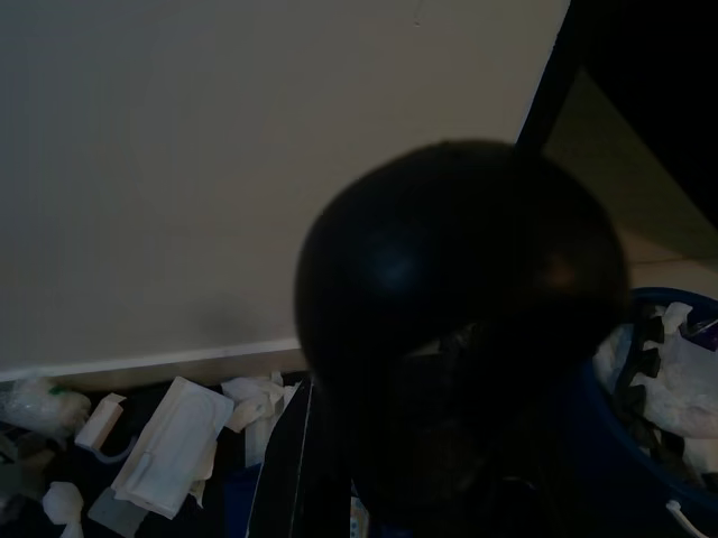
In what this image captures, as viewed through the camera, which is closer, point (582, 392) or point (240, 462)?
point (582, 392)

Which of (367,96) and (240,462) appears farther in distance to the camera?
(240,462)

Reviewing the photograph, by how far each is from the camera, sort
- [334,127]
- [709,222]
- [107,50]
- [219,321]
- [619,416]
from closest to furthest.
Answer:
[107,50] → [334,127] → [619,416] → [219,321] → [709,222]

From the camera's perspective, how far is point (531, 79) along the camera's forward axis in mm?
402

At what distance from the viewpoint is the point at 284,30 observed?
1.120ft

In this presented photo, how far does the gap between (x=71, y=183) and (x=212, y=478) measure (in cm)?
47.2

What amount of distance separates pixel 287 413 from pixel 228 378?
0.719 meters

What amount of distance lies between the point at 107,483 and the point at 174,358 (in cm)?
19.6

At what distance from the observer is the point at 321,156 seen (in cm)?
43.6

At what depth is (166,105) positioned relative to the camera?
0.375 m

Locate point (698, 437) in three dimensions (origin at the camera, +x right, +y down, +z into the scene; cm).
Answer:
(40.7, 20.7, 53.9)

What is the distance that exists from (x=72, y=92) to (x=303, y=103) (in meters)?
0.184

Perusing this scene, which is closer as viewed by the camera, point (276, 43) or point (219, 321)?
point (276, 43)

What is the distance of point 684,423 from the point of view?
52.8cm

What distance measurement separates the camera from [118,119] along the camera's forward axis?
14.91 inches

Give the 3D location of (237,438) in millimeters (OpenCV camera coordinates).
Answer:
(-193, 273, 706)

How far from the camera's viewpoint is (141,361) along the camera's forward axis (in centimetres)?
68.1

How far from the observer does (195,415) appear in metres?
0.688

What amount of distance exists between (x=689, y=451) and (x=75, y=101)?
2.449ft

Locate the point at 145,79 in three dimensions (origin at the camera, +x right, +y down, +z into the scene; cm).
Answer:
(-17.1, -14.8, 35.4)

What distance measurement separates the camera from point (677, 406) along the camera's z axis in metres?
0.523

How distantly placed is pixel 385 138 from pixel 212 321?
14.40 inches

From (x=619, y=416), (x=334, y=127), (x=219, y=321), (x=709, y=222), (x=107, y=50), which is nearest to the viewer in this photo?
(x=107, y=50)
